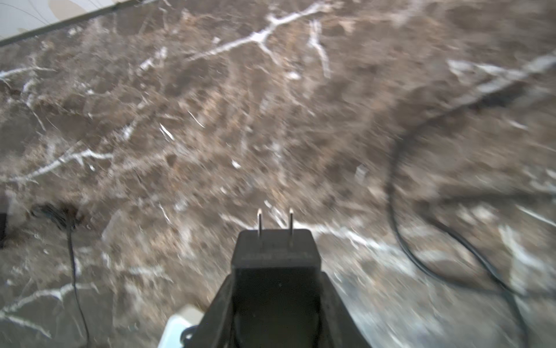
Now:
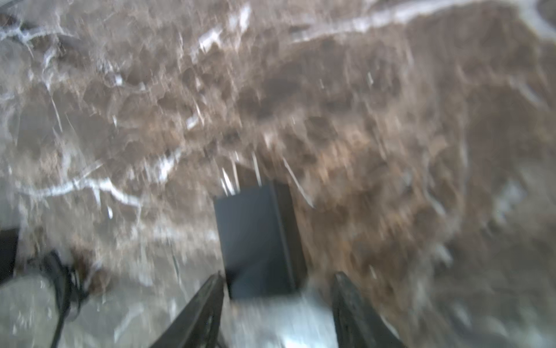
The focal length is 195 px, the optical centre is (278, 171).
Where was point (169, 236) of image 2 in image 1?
[134, 165]
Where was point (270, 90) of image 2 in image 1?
[179, 82]
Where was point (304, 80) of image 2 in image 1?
[193, 76]
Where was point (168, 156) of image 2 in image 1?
[128, 125]
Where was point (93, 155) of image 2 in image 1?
[75, 139]
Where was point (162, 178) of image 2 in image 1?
[126, 137]
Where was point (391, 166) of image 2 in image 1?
[229, 103]
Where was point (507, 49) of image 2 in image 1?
[257, 57]
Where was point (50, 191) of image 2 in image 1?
[38, 172]
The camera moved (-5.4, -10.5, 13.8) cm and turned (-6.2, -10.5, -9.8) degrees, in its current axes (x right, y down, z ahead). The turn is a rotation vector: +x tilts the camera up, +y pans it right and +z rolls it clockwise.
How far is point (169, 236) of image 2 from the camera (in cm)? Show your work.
Match in image 1: (134, 165)
Lens distortion: small
Corrected for the turn = (134, 165) rotated by (6.2, 10.5, 9.8) degrees = (186, 126)
Disparity in y = 126 - 236 = -110 px
Pixels from centre = 126 - 171 = -45 px
Depth = (focal length * move down - pixels from centre * move ahead) / disparity = (195 * (-10.5) - (-45) * 13.8) / (-110) = (-2047.5 - (-621)) / (-110) = -1426.5 / (-110) = 13.0 cm
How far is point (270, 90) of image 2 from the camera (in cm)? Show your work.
Match in image 1: (179, 82)
Lens distortion: small, but non-square pixels can throw off triangulation
Depth by eye ≈ 11.6 cm
